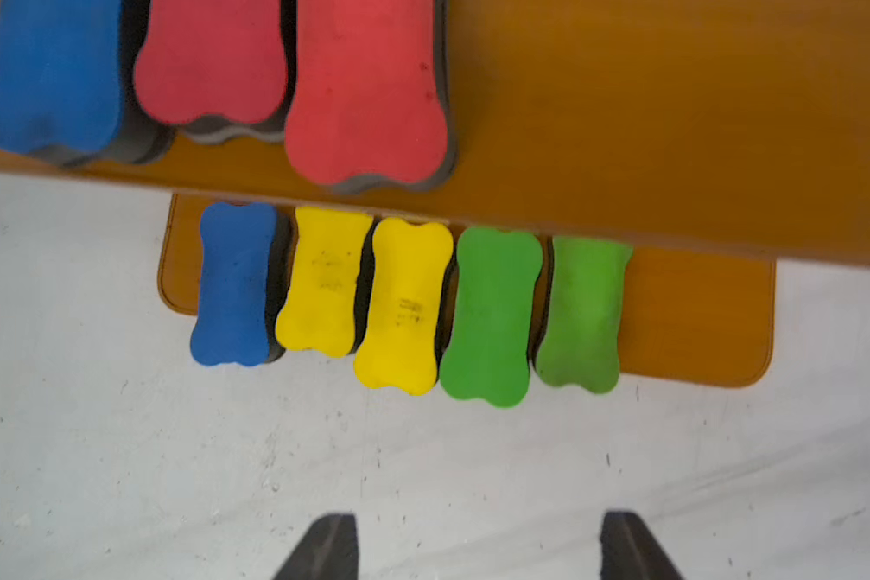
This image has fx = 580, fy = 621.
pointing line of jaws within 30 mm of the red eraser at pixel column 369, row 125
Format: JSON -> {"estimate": false}
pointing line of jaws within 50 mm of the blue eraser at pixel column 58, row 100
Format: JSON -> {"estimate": false}
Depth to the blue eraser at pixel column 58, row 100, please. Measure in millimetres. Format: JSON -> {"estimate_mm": 140}
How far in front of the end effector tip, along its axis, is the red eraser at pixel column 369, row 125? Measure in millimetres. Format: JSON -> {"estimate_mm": 65}
